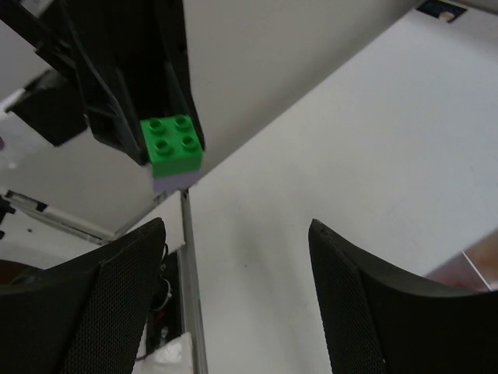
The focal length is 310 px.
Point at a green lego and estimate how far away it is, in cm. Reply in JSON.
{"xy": [172, 140], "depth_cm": 18.8}
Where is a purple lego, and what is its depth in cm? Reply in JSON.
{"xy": [170, 183], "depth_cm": 20.2}
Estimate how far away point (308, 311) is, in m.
0.45
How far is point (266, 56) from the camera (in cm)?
68.4
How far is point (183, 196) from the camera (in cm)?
82.3
